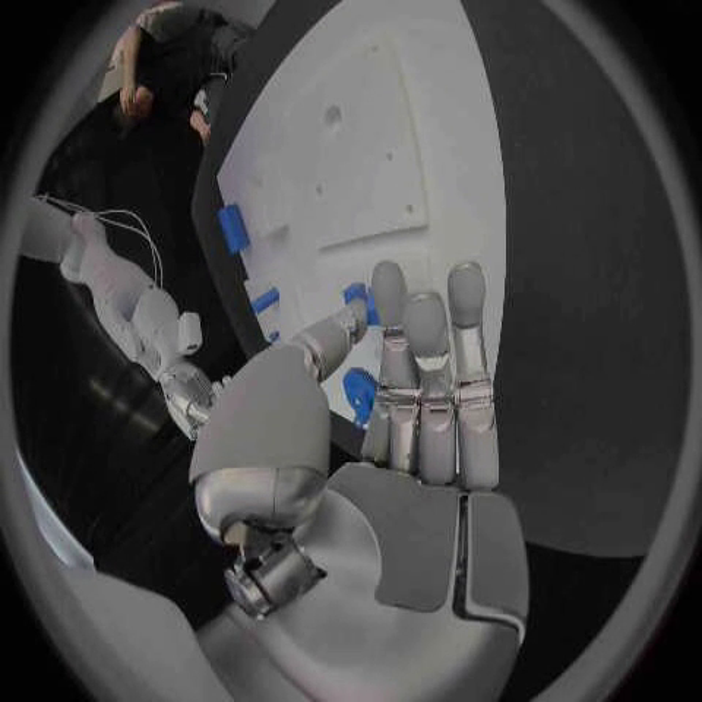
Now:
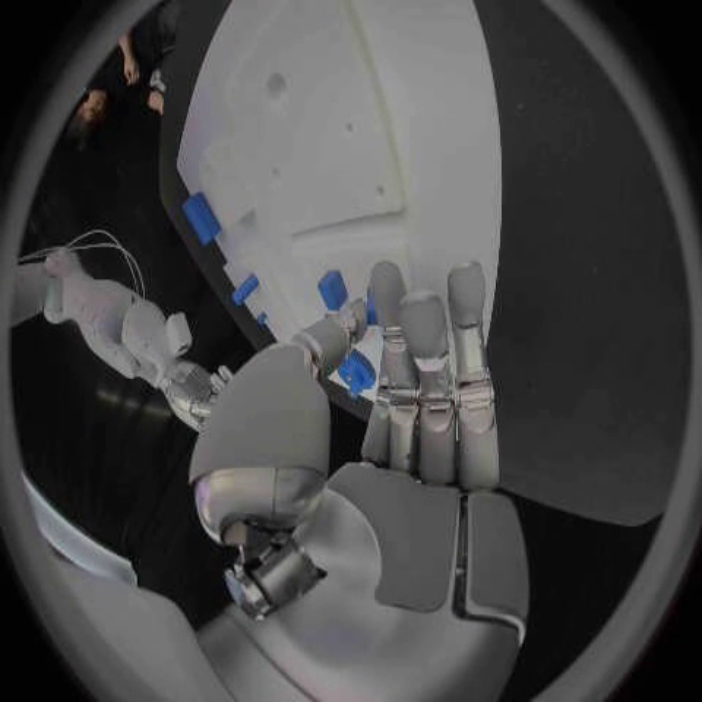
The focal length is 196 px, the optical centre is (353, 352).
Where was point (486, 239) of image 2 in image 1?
[495, 253]
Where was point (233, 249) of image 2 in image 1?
[257, 263]
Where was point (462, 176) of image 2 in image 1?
[475, 200]
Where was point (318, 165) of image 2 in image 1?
[356, 184]
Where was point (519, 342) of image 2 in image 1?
[527, 356]
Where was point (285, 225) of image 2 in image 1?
[317, 238]
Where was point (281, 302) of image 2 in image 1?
[297, 319]
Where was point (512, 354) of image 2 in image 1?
[520, 370]
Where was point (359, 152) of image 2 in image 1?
[393, 175]
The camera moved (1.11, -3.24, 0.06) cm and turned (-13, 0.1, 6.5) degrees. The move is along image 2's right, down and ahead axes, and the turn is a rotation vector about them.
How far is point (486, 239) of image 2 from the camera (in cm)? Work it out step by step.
Match in image 1: (495, 253)
Lens distortion: too large to triangulate
Depth by eye ≈ 8.4 cm
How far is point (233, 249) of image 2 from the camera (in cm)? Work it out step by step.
Match in image 1: (257, 263)
Lens distortion: too large to triangulate
Depth by eye ≈ 25.8 cm
